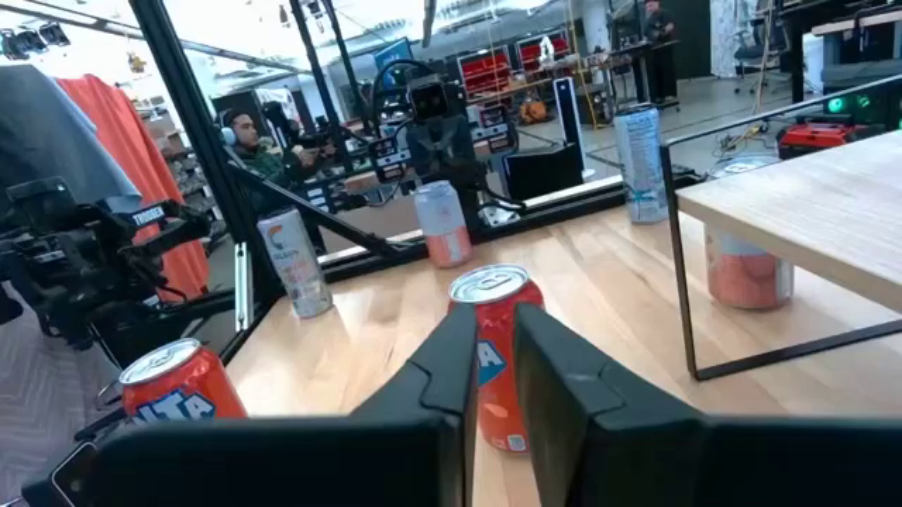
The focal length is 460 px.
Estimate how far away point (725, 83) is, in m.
5.086
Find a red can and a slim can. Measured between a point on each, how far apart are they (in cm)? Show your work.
Red can: at (176, 385), depth ≈ 30.9 cm
Slim can: at (637, 126), depth ≈ 59.8 cm
Gap in the image plane ≈ 50.3 cm
Depth gap = 59.8 − 30.9 = 28.9 cm
Straight-line distance = √(gap in the image plane² + depth gap²) = √(50.3² + 28.9²) = 58.0 cm
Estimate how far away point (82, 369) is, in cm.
247.6
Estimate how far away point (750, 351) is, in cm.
35.2
